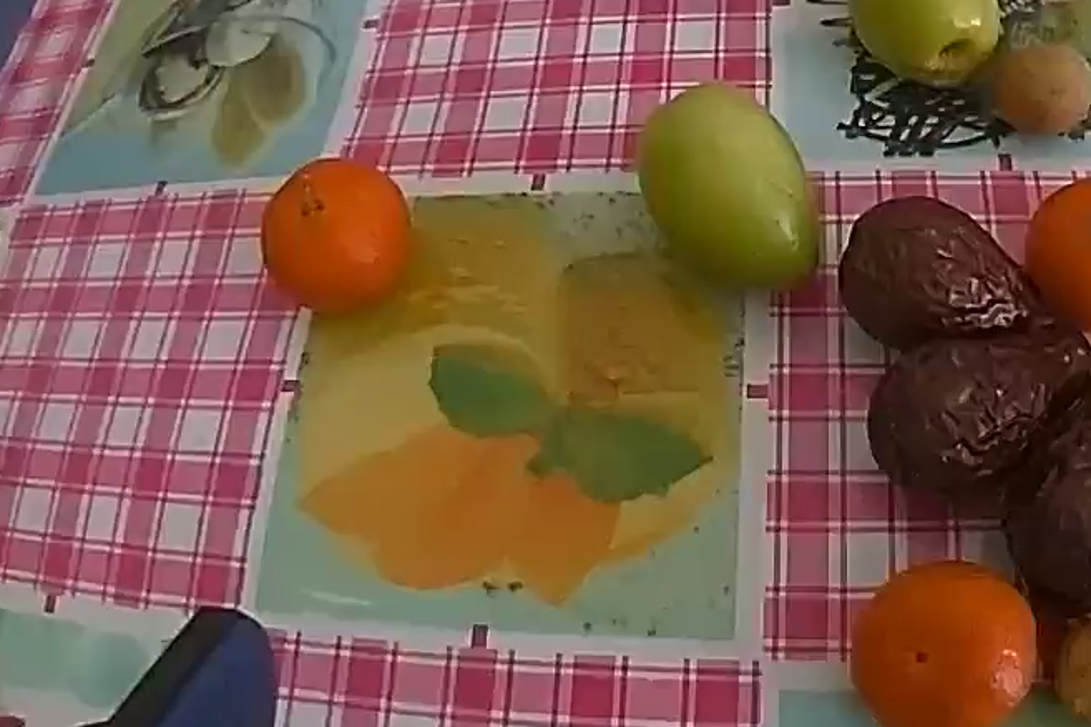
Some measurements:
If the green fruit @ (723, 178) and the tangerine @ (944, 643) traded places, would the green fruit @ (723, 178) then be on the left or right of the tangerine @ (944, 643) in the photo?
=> right
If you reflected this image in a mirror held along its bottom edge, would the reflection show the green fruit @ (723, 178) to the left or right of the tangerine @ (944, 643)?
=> left
